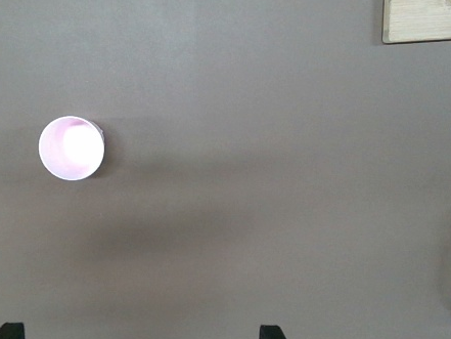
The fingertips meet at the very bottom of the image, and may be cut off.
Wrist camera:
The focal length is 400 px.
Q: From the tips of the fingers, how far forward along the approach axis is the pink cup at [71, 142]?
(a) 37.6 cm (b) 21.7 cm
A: (a) 37.6 cm
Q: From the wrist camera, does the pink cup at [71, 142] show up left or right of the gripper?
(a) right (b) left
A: (b) left
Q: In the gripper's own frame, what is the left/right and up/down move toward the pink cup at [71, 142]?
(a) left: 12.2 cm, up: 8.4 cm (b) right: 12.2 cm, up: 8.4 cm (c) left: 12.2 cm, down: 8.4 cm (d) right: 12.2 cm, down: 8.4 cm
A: (a) left: 12.2 cm, up: 8.4 cm
